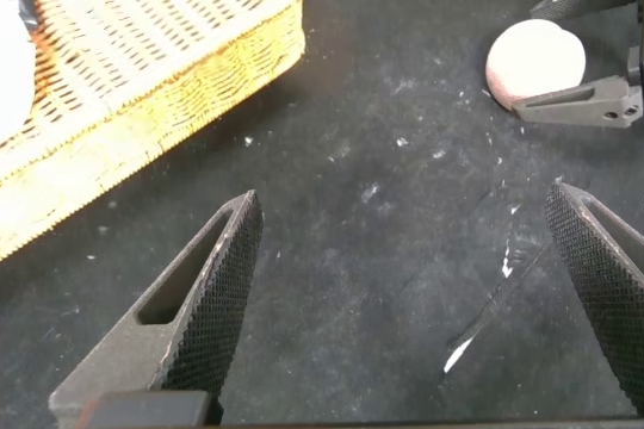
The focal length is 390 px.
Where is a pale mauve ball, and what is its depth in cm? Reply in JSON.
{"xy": [536, 61], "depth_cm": 27.8}
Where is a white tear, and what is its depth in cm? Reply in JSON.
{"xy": [456, 356], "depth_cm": 25.0}
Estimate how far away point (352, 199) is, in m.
0.264
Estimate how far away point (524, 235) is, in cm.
28.2
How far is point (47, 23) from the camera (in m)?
0.249
